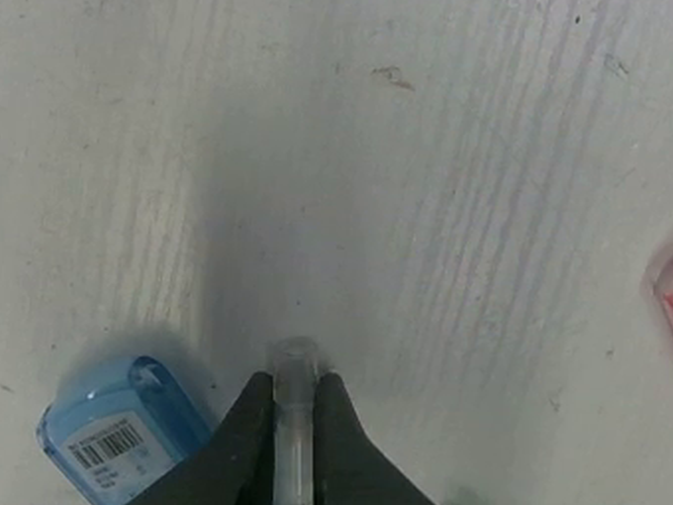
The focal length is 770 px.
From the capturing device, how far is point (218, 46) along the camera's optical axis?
0.127 meters

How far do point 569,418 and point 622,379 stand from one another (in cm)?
1.3

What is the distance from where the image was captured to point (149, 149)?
0.435 feet

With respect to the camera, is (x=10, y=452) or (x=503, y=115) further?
(x=10, y=452)

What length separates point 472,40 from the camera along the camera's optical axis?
128 millimetres

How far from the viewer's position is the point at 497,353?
147 mm

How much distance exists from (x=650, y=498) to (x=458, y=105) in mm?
94

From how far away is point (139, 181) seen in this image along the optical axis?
13.4 cm

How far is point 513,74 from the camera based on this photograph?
0.426 feet

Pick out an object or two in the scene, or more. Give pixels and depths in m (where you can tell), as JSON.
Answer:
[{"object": "table", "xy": [521, 52], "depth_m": 0.129}, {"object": "thin clear pen", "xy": [297, 373]}, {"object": "pastel blue marker", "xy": [127, 432], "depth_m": 0.136}, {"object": "desk", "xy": [480, 52], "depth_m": 0.128}]

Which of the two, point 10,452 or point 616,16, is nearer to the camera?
point 616,16

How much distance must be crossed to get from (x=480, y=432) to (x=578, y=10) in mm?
80

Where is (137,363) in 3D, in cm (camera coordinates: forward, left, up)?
(14.0, 3.6, -2.0)

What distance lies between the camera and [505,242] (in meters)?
0.140

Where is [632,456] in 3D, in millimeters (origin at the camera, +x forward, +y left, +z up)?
(156, -61, -42)

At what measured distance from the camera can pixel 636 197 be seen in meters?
0.137

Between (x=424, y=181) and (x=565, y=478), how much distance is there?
0.071 metres
